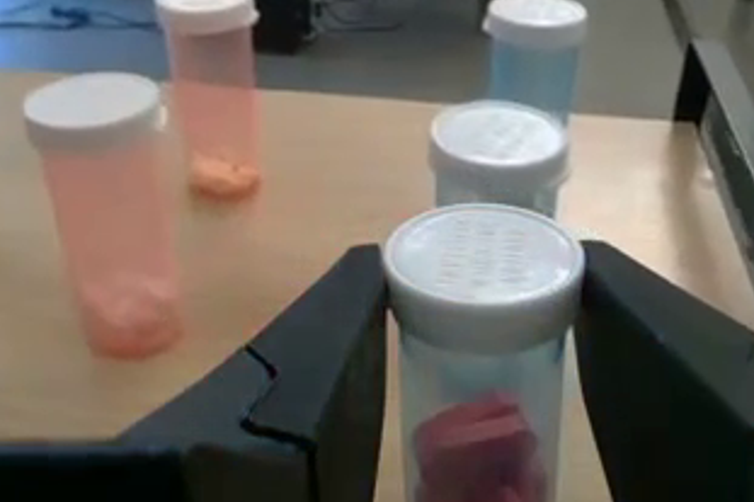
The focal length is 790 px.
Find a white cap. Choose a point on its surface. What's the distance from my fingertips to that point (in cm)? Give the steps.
Where the fingertips would meet: at (489, 276), depth ≈ 10.9 cm
White cap: at (534, 20), depth ≈ 20.5 cm
Forward = object depth - fingertip depth = 20.5 - 10.9 = 9.6 cm
Right of the fingertips ≈ 2.1 cm
Down from the fingertips ≈ -5.0 cm
Total distance = √(forward² + right² + down²) = √(9.6² + 2.1² + (-5.0)²) = 11.0 cm
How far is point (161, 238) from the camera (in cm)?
17.4
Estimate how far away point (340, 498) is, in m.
0.07
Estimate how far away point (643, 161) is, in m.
0.27
